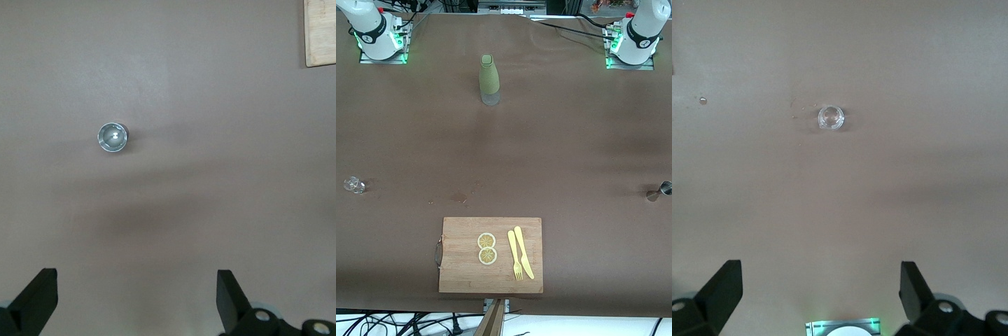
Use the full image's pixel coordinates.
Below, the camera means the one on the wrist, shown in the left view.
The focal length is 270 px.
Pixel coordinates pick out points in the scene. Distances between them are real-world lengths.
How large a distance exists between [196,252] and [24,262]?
394 millimetres

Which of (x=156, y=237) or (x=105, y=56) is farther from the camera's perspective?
(x=156, y=237)

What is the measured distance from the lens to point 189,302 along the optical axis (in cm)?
64.9

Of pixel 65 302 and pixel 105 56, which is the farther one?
pixel 65 302

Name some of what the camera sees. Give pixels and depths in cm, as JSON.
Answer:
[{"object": "steel jigger", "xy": [113, 136], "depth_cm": 52.5}]

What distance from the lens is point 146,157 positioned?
1.876ft

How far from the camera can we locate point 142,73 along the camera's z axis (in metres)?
0.538

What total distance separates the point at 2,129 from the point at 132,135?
0.265 metres

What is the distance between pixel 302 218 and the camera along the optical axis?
0.630 metres

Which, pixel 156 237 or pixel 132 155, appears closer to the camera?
pixel 132 155

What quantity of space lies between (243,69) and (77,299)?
62.9 cm

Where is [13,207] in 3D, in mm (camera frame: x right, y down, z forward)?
(-335, 85, 567)

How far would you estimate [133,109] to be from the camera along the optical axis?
21.65 inches

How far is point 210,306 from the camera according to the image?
0.657m

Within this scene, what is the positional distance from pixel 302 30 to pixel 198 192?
1.256 ft

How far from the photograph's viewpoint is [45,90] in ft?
1.729

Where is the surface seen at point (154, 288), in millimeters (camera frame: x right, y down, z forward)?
(-32, 285, 634)

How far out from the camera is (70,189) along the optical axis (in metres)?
0.570
